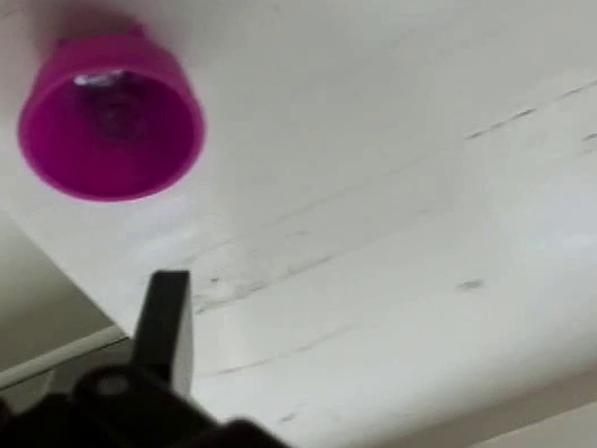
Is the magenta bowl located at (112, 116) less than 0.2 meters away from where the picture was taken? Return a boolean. false
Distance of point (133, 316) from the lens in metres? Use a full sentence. The distance from the camera to point (133, 316) is 0.385 meters.
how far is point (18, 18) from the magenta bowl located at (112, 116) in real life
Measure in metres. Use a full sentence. The magenta bowl located at (112, 116) and point (18, 18) are 0.042 meters apart.
